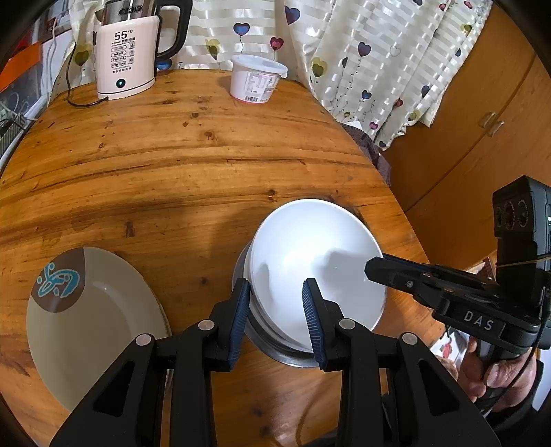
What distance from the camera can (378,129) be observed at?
839mm

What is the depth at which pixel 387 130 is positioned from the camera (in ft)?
2.678

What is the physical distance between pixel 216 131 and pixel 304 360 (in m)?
0.324

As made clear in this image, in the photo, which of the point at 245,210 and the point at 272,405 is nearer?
the point at 272,405

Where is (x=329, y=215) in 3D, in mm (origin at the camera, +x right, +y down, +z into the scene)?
(46, -13, 172)

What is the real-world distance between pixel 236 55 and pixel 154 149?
0.279 m

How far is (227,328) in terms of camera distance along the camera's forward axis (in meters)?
0.078

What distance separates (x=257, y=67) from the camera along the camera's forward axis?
1.002 feet

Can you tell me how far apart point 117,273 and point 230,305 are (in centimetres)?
11.0

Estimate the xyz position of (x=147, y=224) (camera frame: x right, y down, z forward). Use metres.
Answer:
(-0.132, -0.007, 0.194)

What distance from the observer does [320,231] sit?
176 mm

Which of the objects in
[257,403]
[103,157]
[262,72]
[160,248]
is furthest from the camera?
[262,72]

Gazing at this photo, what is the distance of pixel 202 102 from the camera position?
1.117 ft

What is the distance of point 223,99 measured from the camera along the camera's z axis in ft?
1.200

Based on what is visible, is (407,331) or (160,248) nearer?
(160,248)

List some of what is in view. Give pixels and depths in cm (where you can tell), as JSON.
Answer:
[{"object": "beige plate", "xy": [90, 323]}, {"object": "wooden table", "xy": [172, 155], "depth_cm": 25.0}]

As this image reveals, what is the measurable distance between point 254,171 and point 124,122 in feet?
0.813

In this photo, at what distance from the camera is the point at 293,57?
48.9 cm
